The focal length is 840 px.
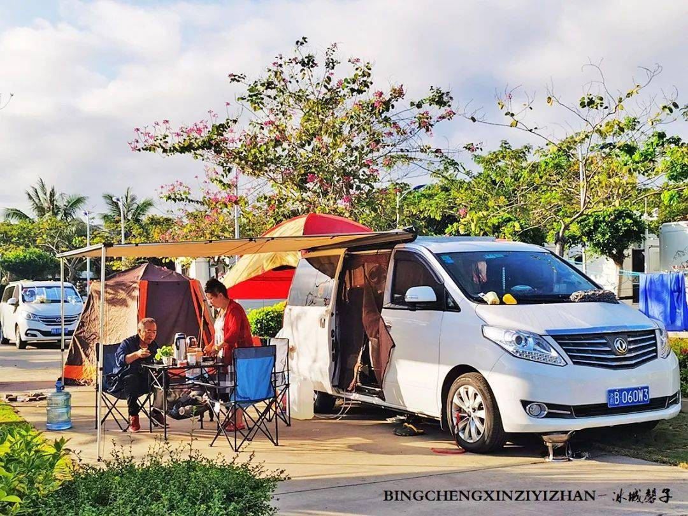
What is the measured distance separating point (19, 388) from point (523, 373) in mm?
9033

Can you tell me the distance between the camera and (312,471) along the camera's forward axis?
23.0 ft

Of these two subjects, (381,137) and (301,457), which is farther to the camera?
(381,137)

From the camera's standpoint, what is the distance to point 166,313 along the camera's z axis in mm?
13742

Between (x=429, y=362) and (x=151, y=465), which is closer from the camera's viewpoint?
(x=151, y=465)

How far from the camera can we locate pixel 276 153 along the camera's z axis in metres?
16.8

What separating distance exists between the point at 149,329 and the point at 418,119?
365 inches

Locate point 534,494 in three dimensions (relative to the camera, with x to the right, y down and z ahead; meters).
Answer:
(1.38, 1.71, 6.07)

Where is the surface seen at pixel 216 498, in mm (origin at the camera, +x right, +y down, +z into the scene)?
(-691, 1307, 4559)

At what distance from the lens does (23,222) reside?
192 ft

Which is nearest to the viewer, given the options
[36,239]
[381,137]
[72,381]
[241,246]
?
[241,246]

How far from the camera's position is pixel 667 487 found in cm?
618

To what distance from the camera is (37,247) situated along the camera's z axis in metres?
58.6

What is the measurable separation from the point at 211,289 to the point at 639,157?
787cm

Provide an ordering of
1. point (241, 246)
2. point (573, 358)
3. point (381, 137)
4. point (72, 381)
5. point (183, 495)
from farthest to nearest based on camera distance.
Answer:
point (381, 137), point (72, 381), point (241, 246), point (573, 358), point (183, 495)

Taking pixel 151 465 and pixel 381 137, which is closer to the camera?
pixel 151 465

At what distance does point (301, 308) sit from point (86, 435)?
2825mm

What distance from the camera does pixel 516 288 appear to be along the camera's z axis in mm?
8000

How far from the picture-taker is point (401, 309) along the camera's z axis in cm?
847

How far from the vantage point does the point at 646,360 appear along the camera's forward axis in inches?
289

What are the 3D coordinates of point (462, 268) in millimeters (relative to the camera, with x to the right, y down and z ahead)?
(1159, 103, 8227)

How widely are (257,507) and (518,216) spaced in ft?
49.8

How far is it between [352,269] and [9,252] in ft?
163
